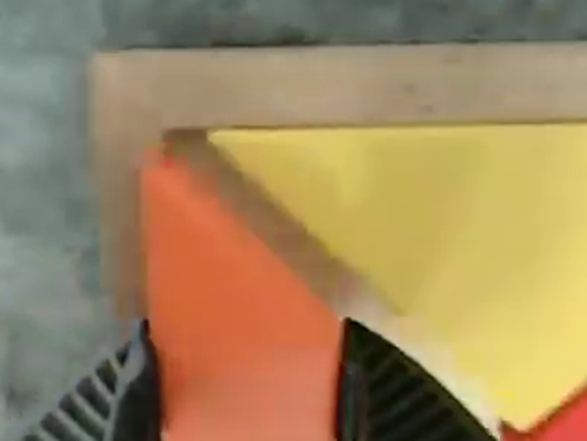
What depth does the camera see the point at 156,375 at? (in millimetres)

About 115 mm

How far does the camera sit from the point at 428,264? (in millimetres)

About 119 mm

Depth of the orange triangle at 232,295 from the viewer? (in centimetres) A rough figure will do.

About 11 cm

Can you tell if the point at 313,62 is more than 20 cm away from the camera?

No

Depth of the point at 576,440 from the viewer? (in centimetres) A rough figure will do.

About 13 cm

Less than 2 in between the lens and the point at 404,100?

No

